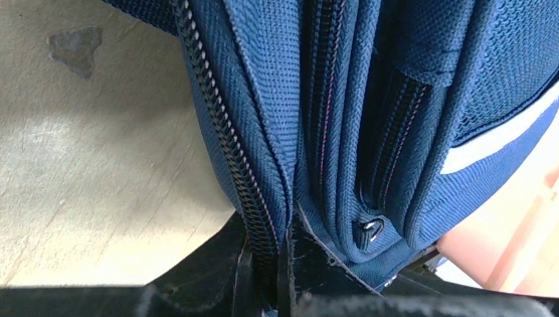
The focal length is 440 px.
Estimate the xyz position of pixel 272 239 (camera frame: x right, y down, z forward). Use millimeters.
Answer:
(-1, 18, 100)

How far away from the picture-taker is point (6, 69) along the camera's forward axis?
125 millimetres

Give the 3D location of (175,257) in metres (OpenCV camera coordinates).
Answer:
(-0.053, 0.050, 0.227)

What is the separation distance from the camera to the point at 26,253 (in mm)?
163

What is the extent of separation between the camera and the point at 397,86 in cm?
11.0

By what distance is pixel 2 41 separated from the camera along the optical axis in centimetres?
12.1

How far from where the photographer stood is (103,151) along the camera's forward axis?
0.163 meters

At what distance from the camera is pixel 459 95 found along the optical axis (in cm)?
10.6

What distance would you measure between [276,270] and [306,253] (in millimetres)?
11

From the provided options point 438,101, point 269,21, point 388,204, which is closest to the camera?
point 269,21

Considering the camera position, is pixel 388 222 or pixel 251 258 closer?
pixel 251 258

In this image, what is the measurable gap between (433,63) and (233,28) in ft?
0.172

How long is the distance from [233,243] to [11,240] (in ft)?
0.329

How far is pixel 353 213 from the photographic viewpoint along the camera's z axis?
5.41 inches

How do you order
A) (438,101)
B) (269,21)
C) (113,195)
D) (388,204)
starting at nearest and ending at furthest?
(269,21) → (438,101) → (388,204) → (113,195)

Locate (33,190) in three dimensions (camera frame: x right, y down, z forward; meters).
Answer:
(-0.084, 0.011, 0.151)

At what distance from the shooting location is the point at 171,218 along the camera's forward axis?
0.686 feet

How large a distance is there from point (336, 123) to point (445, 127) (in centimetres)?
3.0

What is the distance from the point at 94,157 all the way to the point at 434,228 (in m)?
0.127

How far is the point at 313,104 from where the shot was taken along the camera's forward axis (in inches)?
4.13

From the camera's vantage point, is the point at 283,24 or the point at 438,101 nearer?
the point at 283,24

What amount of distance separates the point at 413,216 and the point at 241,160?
6.7 cm

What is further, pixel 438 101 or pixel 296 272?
pixel 438 101
